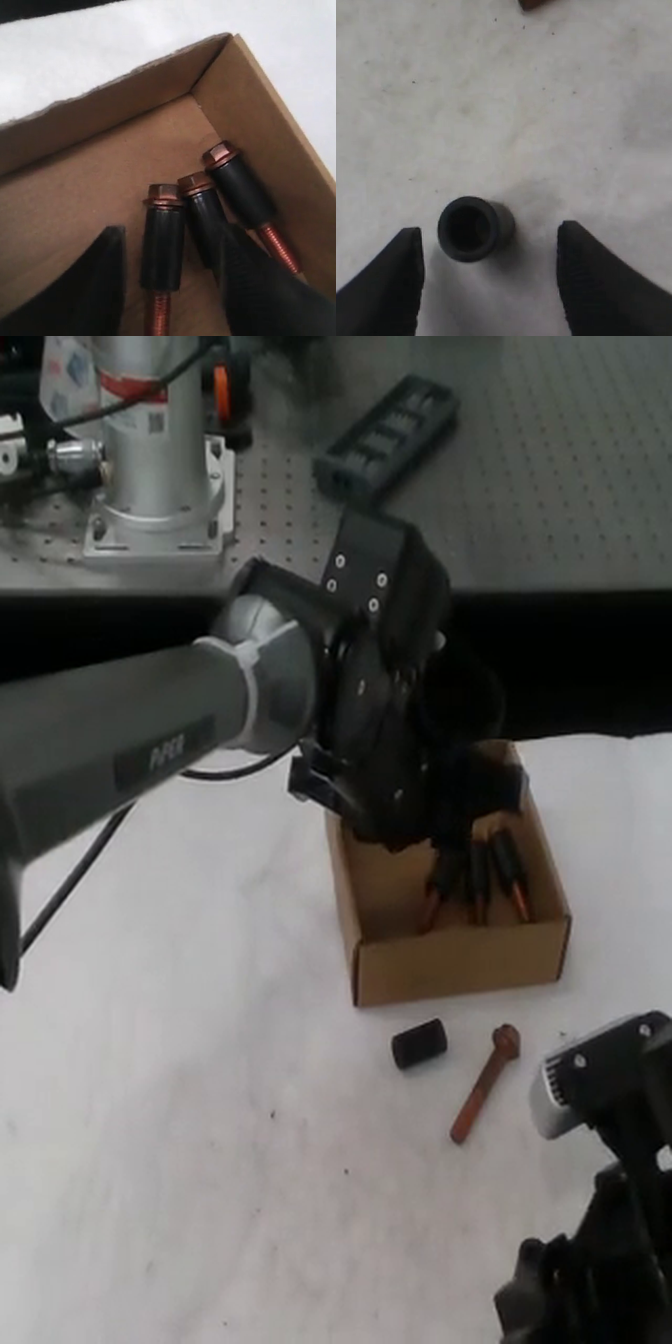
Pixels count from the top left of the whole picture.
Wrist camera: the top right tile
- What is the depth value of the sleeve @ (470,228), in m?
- I'd say 0.128 meters.
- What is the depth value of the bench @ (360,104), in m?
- I'd say 0.150 meters.
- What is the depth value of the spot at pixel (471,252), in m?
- I'd say 0.111 meters.
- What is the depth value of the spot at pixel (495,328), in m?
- I'd say 0.129 meters.
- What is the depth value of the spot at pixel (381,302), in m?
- I'd say 0.090 meters.
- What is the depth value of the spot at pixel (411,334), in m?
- I'd say 0.116 meters.
